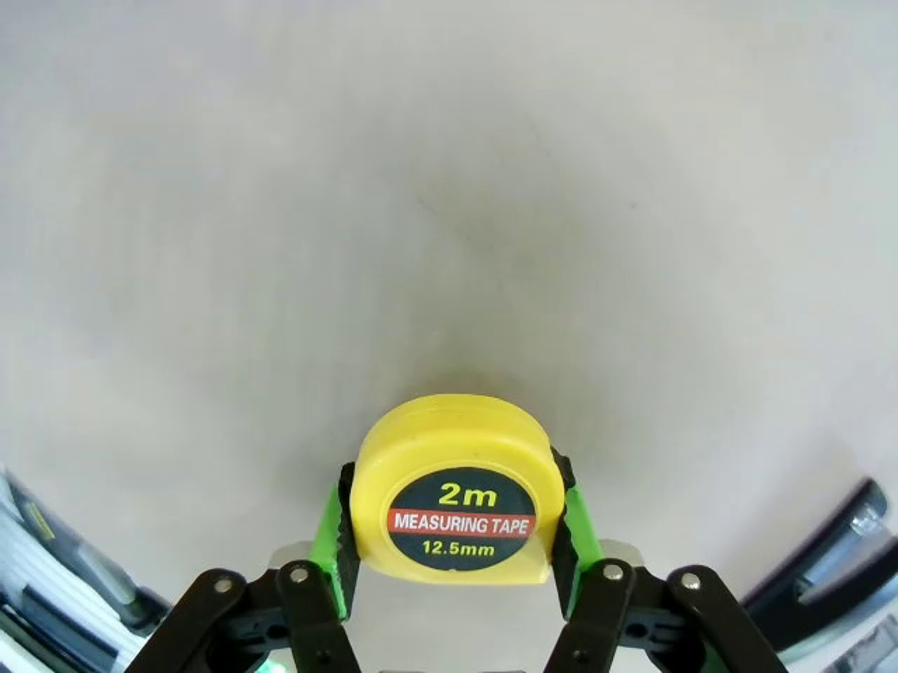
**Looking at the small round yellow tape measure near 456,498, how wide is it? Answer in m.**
0.051m

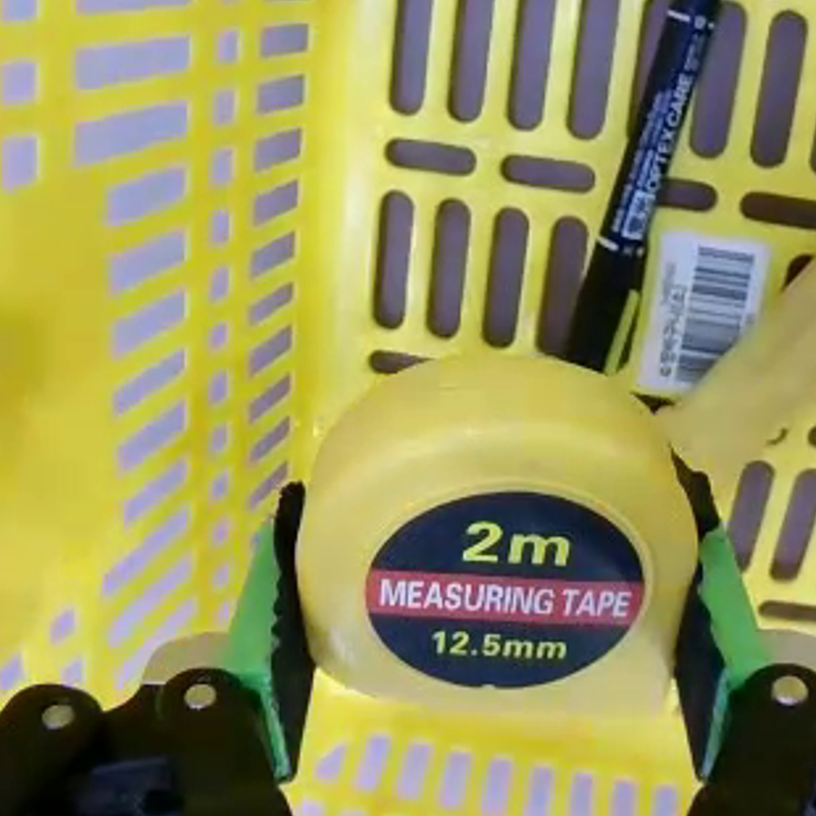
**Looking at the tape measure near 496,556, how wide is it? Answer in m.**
0.051m

